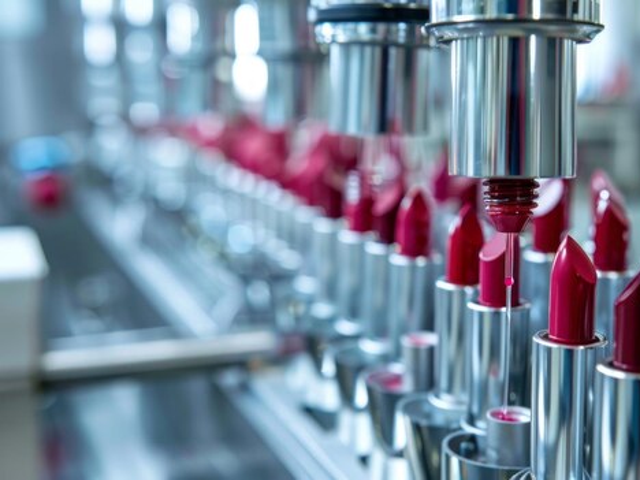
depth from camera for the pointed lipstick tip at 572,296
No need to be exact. About 341 mm.
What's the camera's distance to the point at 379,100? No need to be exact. About 442 mm.
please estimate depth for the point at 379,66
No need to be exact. About 441 mm.
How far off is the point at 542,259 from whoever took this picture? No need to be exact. About 417 mm.
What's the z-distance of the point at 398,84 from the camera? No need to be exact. About 445 mm.
